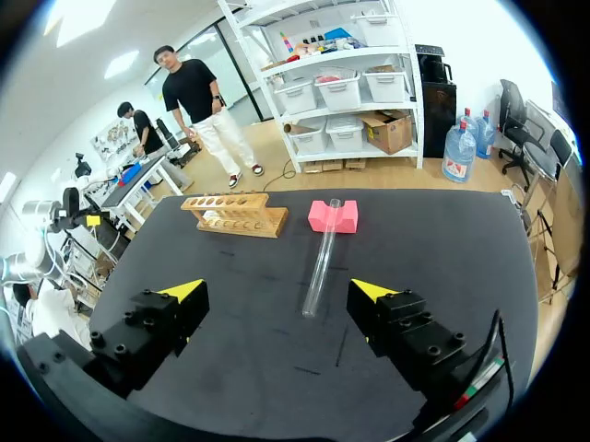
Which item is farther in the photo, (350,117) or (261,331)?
(350,117)

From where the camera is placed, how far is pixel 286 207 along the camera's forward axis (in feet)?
1.31

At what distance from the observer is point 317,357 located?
8.02 inches

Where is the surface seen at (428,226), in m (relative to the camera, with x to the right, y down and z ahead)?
(0.249, 0.020, 0.266)

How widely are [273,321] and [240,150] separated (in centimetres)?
184.0

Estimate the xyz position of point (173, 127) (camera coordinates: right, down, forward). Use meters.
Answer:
(-2.815, -2.246, 4.105)

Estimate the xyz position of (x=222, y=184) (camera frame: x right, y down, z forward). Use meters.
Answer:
(-0.741, -0.366, 2.311)

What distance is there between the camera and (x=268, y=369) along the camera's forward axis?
0.21 metres

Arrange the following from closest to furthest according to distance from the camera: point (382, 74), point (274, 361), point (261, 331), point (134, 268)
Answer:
point (274, 361), point (261, 331), point (134, 268), point (382, 74)

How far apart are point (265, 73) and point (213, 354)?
1.59 meters

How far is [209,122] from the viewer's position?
5.093 ft

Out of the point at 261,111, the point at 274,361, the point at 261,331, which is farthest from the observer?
the point at 261,111

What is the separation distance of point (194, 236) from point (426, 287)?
0.51 metres

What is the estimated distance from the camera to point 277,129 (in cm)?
289.0

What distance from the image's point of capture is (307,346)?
220mm

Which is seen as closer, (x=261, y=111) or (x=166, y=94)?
(x=166, y=94)

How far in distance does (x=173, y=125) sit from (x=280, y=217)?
203.55 inches

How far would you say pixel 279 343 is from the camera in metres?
0.23

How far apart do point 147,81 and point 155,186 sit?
9.798ft

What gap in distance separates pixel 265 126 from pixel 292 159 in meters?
1.84

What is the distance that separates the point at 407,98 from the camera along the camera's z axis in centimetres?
100.1

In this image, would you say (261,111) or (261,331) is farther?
(261,111)

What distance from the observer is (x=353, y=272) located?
0.894ft
